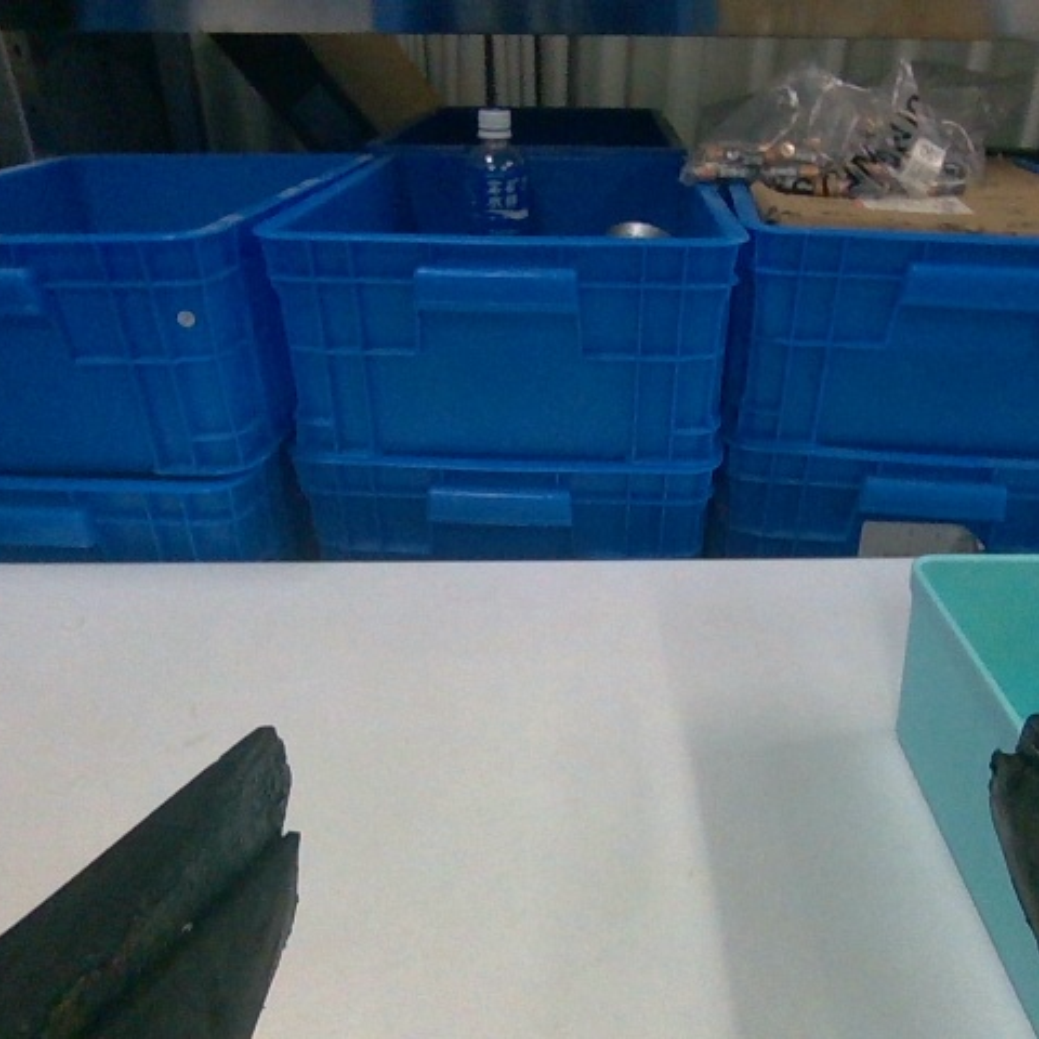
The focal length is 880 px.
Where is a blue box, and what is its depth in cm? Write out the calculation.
Location: (559, 345)
Edge pixels: (284, 308), (726, 308)
Size in pixels = 726 - 284 = 442 px
Real size: about 29.0 cm
Distance from the camera = focal length * real size / size in pixels = 880 * 29.0 / 442 = 57.7 cm
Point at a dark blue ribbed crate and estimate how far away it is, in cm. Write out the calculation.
Location: (375, 507)
Edge pixels: (312, 506), (704, 511)
Size in pixels = sqrt((704 - 312)^2 + (511 - 506)^2) = 392 px
Real size: about 29.2 cm
Distance from the camera = focal length * real size / size in pixels = 880 * 29.2 / 392 = 65.6 cm
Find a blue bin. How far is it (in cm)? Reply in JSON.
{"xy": [882, 340], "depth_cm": 61.1}
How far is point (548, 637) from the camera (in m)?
0.533
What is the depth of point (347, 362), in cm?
59.5
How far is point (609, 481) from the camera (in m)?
0.633
